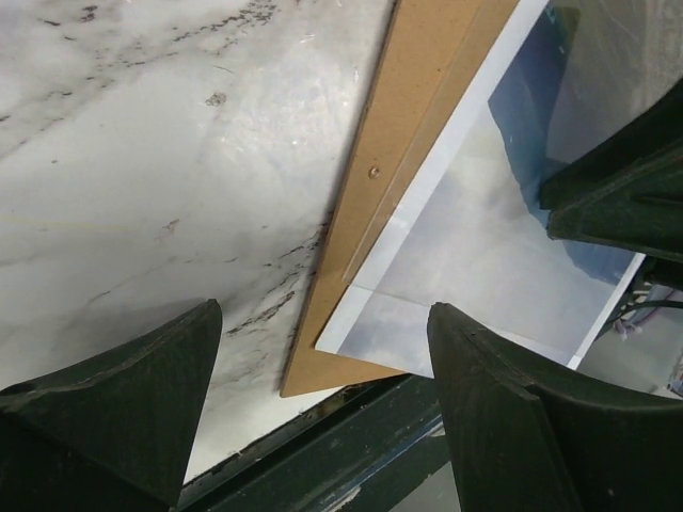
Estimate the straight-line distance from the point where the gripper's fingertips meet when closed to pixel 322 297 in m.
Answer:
0.027

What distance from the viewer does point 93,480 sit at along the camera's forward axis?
7.2 cm

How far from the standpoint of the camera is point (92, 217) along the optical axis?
0.383 ft

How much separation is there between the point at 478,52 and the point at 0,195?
17.0 centimetres

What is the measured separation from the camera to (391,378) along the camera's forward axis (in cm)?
24.5

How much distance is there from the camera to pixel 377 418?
0.251m

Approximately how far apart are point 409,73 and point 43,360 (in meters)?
0.155

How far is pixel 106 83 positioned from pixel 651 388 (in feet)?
2.942

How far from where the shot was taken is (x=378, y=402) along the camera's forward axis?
246 mm

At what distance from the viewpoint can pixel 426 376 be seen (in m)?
0.249

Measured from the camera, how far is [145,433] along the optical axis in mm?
91

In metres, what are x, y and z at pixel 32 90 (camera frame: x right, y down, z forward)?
(-0.074, -0.041, 0.098)

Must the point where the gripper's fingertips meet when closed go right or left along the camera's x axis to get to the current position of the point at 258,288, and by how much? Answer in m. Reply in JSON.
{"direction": "left", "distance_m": 0.026}

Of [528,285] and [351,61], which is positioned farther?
[528,285]

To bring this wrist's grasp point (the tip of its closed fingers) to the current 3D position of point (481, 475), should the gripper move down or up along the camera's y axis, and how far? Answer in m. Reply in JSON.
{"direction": "down", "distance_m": 0.030}

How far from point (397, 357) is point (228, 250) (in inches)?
4.70

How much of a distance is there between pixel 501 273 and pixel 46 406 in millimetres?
238

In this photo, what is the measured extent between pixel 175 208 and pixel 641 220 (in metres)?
0.194

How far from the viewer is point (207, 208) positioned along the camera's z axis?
0.443ft

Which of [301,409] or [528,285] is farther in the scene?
[528,285]

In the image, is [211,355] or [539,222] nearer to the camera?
[211,355]

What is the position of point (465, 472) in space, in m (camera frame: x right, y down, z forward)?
(0.031, 0.054, 0.107)

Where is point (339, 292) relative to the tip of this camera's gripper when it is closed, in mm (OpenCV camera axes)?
(4, -5, 32)

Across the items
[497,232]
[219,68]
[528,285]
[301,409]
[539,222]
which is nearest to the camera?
[219,68]

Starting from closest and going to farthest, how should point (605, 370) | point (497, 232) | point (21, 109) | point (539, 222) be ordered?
point (21, 109), point (497, 232), point (539, 222), point (605, 370)

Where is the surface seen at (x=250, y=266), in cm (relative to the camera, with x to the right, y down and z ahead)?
(-3.5, 0.2, 15.4)

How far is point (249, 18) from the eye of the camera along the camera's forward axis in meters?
0.119
